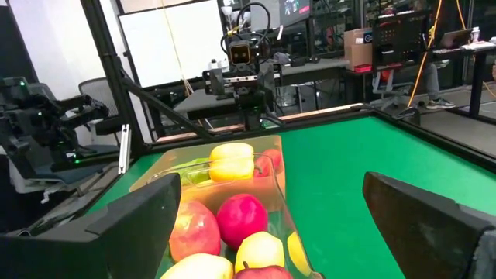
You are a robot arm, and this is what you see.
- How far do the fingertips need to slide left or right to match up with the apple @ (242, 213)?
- Left: 2.5 cm.
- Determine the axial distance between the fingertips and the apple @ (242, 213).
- Roughly 16.6 cm.
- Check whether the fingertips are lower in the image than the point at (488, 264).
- No.
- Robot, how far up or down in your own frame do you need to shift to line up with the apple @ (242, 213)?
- Down: 14.0 cm.
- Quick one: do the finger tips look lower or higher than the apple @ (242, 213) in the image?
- Higher.
